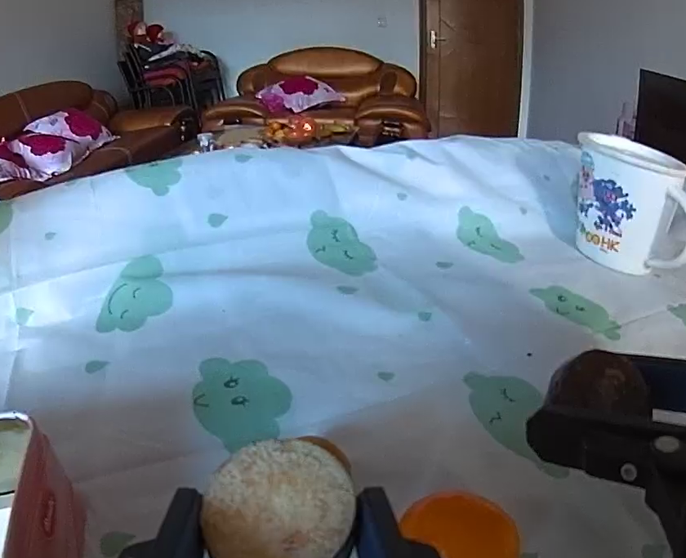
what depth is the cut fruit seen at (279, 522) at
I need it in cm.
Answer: 9.9cm.
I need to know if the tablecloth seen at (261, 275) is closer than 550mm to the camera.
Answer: Yes.
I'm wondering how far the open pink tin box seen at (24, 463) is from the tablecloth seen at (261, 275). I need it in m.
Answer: 0.207m.
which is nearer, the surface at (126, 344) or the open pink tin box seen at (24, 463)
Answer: The open pink tin box seen at (24, 463).
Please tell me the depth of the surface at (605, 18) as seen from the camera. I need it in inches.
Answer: 101.5in.
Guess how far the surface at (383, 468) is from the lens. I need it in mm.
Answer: 185mm.
